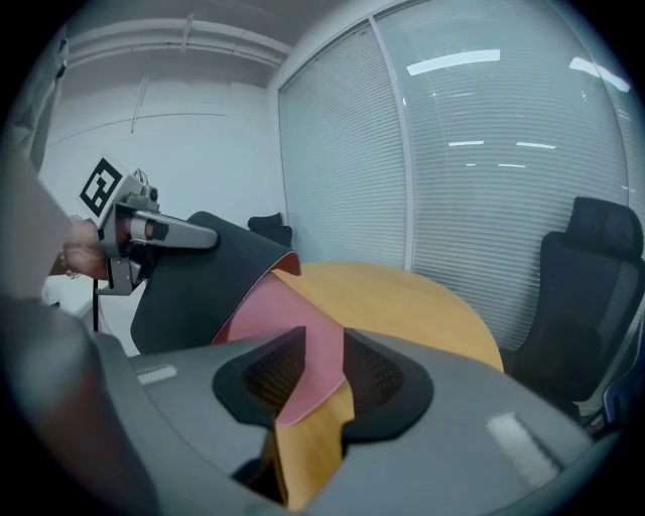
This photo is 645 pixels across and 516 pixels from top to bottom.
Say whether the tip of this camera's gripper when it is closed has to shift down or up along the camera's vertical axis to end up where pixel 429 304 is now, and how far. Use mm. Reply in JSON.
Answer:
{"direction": "down", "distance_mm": 114}

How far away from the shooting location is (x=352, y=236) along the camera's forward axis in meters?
0.942

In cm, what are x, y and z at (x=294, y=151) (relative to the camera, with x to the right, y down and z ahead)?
(-25.7, -86.7, 112.6)

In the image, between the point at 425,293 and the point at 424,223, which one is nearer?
the point at 425,293

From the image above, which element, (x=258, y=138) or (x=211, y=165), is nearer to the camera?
(x=211, y=165)

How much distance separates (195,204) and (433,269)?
5.835 feet

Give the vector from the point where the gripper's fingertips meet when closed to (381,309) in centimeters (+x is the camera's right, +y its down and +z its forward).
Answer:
(18.5, 12.3, 34.2)

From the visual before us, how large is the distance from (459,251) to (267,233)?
1416 millimetres

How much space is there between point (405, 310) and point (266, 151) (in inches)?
70.17

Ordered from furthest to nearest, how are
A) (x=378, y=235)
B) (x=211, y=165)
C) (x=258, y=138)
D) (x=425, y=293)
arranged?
(x=258, y=138) > (x=211, y=165) > (x=378, y=235) > (x=425, y=293)

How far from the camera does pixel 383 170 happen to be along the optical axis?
693 mm

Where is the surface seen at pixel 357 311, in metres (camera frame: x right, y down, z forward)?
(0.101, 0.181, 0.455)

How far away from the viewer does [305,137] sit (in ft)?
3.283

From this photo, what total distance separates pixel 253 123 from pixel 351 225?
1499 mm

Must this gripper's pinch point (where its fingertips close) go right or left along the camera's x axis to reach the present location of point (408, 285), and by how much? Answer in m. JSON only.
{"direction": "right", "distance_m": 0.351}

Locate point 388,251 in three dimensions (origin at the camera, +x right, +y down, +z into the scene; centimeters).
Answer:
(34.3, -1.6, 78.9)

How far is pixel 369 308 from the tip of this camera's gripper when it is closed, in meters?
0.404

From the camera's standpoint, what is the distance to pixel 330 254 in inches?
44.47

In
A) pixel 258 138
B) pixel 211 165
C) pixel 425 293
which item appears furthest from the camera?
pixel 258 138

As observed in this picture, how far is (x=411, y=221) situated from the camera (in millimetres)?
649

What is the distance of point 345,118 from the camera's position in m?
0.738

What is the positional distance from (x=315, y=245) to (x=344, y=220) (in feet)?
1.186

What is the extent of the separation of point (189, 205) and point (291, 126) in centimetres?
111.4

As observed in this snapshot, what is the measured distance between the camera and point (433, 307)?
41.2cm

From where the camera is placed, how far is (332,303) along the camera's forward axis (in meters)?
0.513

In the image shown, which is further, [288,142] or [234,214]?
[234,214]

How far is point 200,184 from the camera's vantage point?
40.91 inches
